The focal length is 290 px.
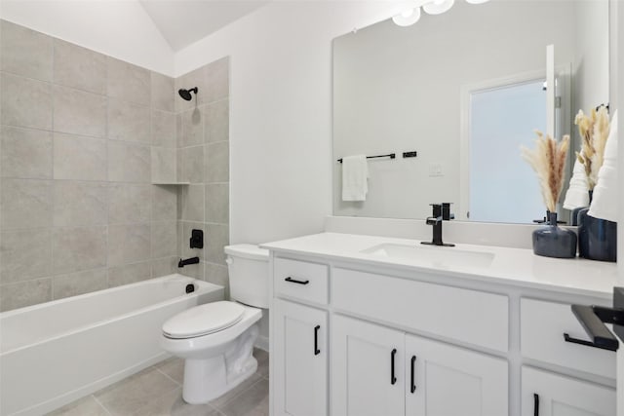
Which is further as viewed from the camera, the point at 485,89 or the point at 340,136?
the point at 340,136

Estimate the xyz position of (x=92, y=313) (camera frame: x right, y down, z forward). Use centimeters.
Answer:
(-157, 75, 208)

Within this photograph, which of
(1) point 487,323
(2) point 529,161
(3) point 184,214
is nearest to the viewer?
(1) point 487,323

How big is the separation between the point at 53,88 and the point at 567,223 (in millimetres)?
2943

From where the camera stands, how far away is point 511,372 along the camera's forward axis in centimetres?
78

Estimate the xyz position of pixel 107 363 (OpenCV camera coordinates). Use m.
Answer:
(-1.20, 0.92, 1.71)

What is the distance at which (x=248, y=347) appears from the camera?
1853mm

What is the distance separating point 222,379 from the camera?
5.44ft

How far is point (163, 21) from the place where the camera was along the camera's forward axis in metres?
2.38

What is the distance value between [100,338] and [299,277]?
1354 mm

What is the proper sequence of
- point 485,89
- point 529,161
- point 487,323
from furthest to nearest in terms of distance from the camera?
point 485,89 → point 529,161 → point 487,323

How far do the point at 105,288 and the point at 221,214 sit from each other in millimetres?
1020

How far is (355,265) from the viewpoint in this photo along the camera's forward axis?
1.05m

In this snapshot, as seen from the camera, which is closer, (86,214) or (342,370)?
(342,370)

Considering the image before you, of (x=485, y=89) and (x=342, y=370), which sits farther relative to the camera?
(x=485, y=89)

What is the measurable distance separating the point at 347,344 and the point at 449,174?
0.89 m

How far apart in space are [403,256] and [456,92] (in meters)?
0.80

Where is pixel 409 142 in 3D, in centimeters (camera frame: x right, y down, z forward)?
(49, -33, 148)

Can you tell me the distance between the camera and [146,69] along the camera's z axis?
2.42 metres

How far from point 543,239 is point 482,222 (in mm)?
284

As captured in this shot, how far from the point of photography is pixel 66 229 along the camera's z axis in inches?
78.8

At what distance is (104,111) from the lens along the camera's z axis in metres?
2.17

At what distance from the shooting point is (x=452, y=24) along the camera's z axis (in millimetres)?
1358
